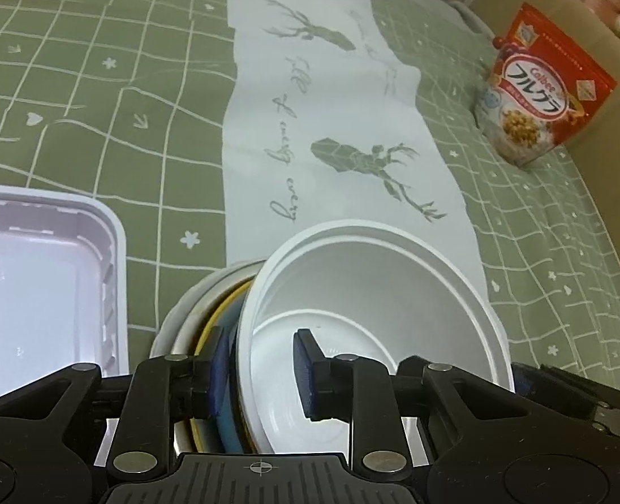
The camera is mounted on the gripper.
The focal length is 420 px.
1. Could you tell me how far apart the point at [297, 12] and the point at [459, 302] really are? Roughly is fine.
54cm
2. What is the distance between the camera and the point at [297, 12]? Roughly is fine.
57cm
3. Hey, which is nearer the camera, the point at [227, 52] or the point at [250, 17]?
the point at [227, 52]
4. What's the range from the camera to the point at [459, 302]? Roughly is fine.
21cm
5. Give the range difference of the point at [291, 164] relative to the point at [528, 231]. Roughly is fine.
-15cm
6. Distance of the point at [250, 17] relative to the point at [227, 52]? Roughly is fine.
14cm
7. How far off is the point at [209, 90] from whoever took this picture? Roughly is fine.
35cm
